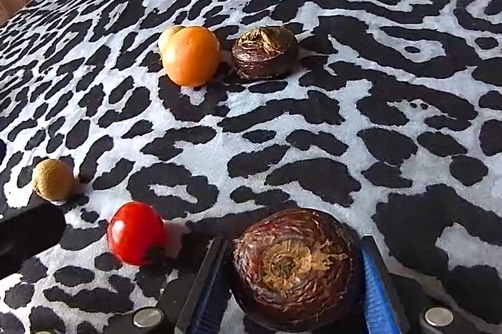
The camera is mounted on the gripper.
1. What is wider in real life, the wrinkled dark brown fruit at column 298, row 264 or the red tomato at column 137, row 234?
The wrinkled dark brown fruit
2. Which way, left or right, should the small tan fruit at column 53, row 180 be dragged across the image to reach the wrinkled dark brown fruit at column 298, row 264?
Right
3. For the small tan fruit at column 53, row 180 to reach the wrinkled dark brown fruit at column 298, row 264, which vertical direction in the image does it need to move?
Down
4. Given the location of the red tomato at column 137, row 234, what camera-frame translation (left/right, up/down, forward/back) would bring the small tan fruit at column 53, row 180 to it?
Right by 74 mm, then down by 19 mm, then back by 37 mm
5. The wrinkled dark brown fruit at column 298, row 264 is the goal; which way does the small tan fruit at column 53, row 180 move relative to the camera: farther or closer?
Closer
